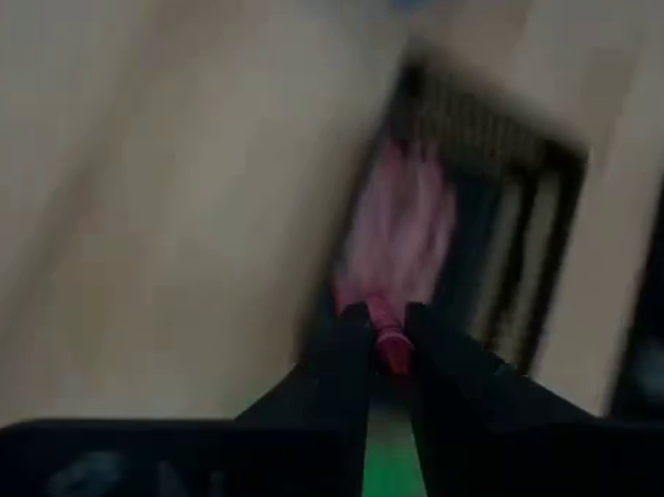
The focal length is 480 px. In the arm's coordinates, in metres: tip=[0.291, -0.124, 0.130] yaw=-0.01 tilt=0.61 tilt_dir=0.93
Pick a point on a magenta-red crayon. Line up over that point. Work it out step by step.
Magenta-red crayon: at (387, 341)
Where the gripper would land: (259, 317)
Gap right in the picture ≈ -0.008 m, after correcting for the viewing angle (in raw pixels, the point is right of the landing spot)
Gap up in the picture ≈ -0.002 m
Picture right, in the arm's axes = (cos(yaw), sin(yaw)) = (cos(-0.01), sin(-0.01)) = (1.000, -0.010)
Picture up, in the arm's axes = (-sin(yaw), cos(yaw)) = (0.010, 1.000)
Move = gap right × picture right + gap up × picture up = -0.008 × (1.000, -0.010) + (-0.002) × (0.010, 1.000) = (-0.008, -0.002) m
Goal = tip + move = (0.291, -0.124) + (-0.008, -0.002) = (0.283, -0.126) m
Distance to move = √((-0.008)² + (-0.002)²) = 0.008 m
Lined up before moving (within 0.02 m)? 0.008 < 0.02, so yes
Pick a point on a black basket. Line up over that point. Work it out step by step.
Black basket: at (488, 255)
Where the gripper would land: (259, 317)
Gap right in the picture ≈ 0.126 m
Gap up in the picture ≈ 0.033 m
Picture right, in the arm's axes = (cos(yaw), sin(yaw)) = (cos(-0.01), sin(-0.01)) = (1.000, -0.010)
Picture up, in the arm's axes = (-sin(yaw), cos(yaw)) = (0.010, 1.000)
Move = gap right × picture right + gap up × picture up = 0.126 × (1.000, -0.010) + 0.033 × (0.010, 1.000) = (0.126, 0.032) m
Goal = tip + move = (0.291, -0.124) + (0.126, 0.032) = (0.417, -0.092) m
Distance to move = √(0.126² + 0.032²) = 0.130 m
Lined up before moving (within 0.02 m)? 0.130 ≥ 0.02, so no
